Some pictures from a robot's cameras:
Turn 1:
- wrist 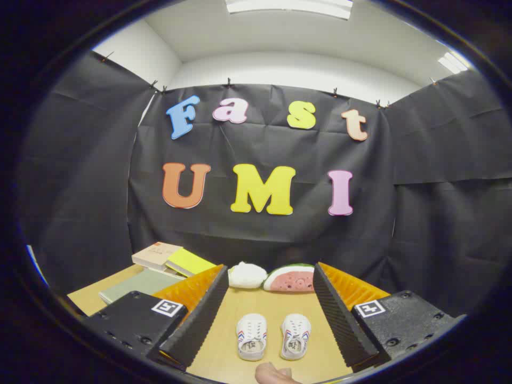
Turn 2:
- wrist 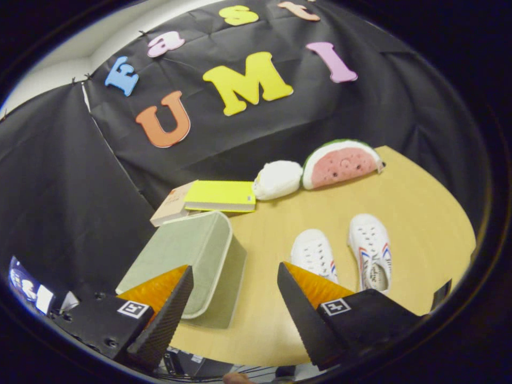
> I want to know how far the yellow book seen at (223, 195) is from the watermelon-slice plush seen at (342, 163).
415 mm
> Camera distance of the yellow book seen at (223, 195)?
587 mm
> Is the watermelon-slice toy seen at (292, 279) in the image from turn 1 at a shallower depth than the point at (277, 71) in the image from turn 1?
yes
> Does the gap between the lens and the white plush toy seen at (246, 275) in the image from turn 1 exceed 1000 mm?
no
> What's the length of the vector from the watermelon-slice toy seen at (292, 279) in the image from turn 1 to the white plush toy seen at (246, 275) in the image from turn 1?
184 mm
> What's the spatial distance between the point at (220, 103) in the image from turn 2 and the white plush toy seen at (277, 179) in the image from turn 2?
493 mm
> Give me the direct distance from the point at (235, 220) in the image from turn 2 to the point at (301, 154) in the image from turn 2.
480 mm
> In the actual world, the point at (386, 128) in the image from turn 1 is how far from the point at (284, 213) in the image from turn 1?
983 mm
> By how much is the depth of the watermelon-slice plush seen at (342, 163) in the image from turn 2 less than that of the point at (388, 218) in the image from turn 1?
314 mm
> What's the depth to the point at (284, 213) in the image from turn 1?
893 mm
